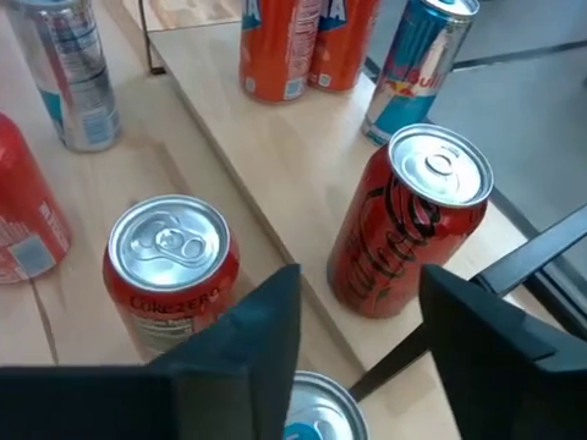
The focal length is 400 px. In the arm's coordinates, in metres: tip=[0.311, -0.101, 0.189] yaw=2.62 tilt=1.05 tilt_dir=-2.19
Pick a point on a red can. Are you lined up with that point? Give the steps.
Red can: pixel (417, 208)
Spot straight below the gripper: (296, 430)
Offset right in the image ≈ 0.034 m
Offset up in the image ≈ 0.062 m
Image right, in the arm's axes = (cos(yaw), sin(yaw)) = (cos(2.62), sin(2.62)) = (-0.867, 0.498)
Image up, in the arm's axes = (-sin(yaw), cos(yaw)) = (-0.498, -0.867)
Move = offset right * image right + offset up * image up = 0.034 * (-0.867, 0.498) + 0.062 * (-0.498, -0.867) = (-0.060, -0.037) m
Target = tip + move = (0.311, -0.101) + (-0.060, -0.037) = (0.251, -0.138) m
Distance to move = sqrt((-0.060)^2 + (-0.037)^2) = 0.070 m
Lined up (within 0.02 m)? 0.070 >= 0.02, so no
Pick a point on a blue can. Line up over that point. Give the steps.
Blue can: pixel (434, 26)
Spot straight below the gripper: (296, 430)
Offset right in the image ≈ 0.068 m
Offset up in the image ≈ 0.231 m
Image right, in the arm's axes = (cos(yaw), sin(yaw)) = (cos(2.62), sin(2.62)) = (-0.867, 0.498)
Image up, in the arm's axes = (-sin(yaw), cos(yaw)) = (-0.498, -0.867)
Move = offset right * image right + offset up * image up = 0.068 * (-0.867, 0.498) + 0.231 * (-0.498, -0.867) = (-0.174, -0.166) m
Target = tip + move = (0.311, -0.101) + (-0.174, -0.166) = (0.137, -0.267) m
Distance to move = sqrt((-0.174)^2 + (-0.166)^2) = 0.240 m
Lined up before moving (within 0.02 m)? 0.240 >= 0.02, so no
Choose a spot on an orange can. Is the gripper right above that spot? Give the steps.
Orange can: pixel (279, 20)
Spot straight below the gripper: (296, 430)
Offset right in the image ≈ -0.043 m
Offset up in the image ≈ 0.262 m
Image right, in the arm's axes = (cos(yaw), sin(yaw)) = (cos(2.62), sin(2.62)) = (-0.867, 0.498)
Image up, in the arm's axes = (-sin(yaw), cos(yaw)) = (-0.498, -0.867)
Move = offset right * image right + offset up * image up = -0.043 * (-0.867, 0.498) + 0.262 * (-0.498, -0.867) = (-0.093, -0.249) m
Target = tip + move = (0.311, -0.101) + (-0.093, -0.249) = (0.218, -0.350) m
Distance to move = sqrt((-0.093)^2 + (-0.249)^2) = 0.266 m
Lined up (within 0.02 m)? 0.266 >= 0.02, so no
